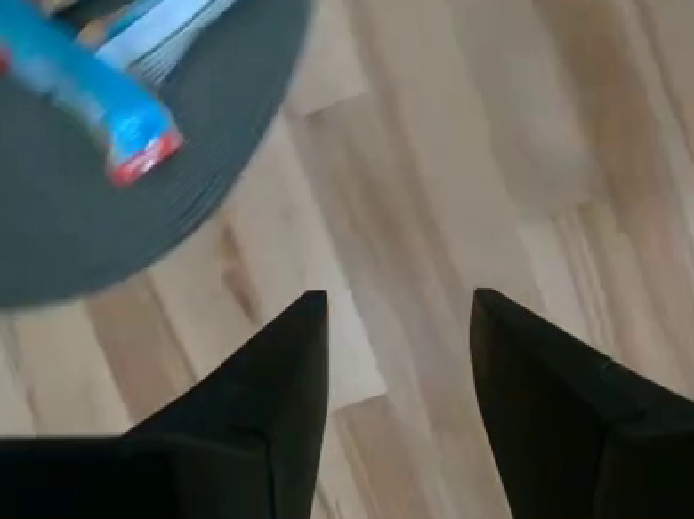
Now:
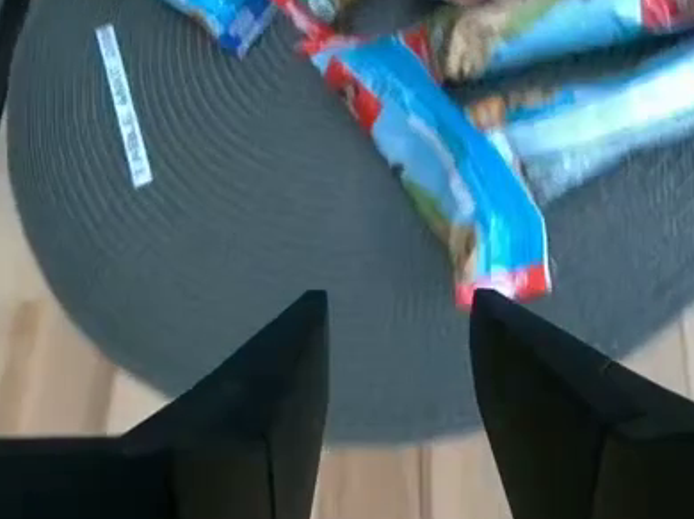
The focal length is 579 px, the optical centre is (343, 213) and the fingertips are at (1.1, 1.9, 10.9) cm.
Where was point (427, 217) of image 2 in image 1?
[81, 127]
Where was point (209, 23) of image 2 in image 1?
out of view
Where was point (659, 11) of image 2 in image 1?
out of view
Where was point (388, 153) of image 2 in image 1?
[33, 86]
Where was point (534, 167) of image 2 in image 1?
[140, 64]
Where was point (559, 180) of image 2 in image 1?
[161, 67]
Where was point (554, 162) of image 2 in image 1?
[152, 56]
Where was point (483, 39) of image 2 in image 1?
out of view
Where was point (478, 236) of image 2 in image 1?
[111, 130]
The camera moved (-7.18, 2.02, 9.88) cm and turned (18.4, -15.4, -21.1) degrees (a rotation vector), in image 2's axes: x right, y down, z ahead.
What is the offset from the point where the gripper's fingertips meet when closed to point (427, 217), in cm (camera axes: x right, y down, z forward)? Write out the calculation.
Same point in image 1: (81, 127)
Lens distortion: small
Corrected for the turn = (81, 127) rotated by (-18.4, 15.4, 21.1) degrees = (263, 257)
Shift in x = 263 - 427 = -164 px
Pixels from centre = 263 - 343 = -80 px
Depth = (focal length · move right - pixels from centre · move ahead) / shift = (579 · (-7.18) - (-80) · 9.88) / (-164) = (-4157.22 - (-790.4)) / (-164) = -3366.82 / (-164) = 20.5 cm
Right of the camera = (x - centre x) · depth / focal length = (427 - 343) · 20.5 / 579 = 3.0 cm
Down from the camera = (y - centre y) · depth / focal length = (217 - 213) · 20.5 / 579 = 0.1 cm
From the fingertips = (right, down, depth) - fingertips = (3.0, 0.1, 20.5) - (1.1, 1.9, 10.9) = (1.9, -1.8, 9.6) cm
If I closed now, would that point be between the fingertips? no
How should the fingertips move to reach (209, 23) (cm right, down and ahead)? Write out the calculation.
Same point in image 1: out of view, so can't triangulate
Depth ≈ 27.0 cm
Right of the camera = (x - centre x) · depth / focal length = (209 - 343) · 27.0 / 579 = -6.2 cm
Down from the camera = (y - centre y) · depth / focal length = (23 - 213) · 27.0 / 579 = -8.9 cm
From the fingertips = (right, down, depth) - fingertips = (-6.2, -8.9, 27.0) - (1.1, 1.9, 10.9) = (-7.3, -10.8, 16.1) cm
If I closed now, would that point be between the fingertips? no
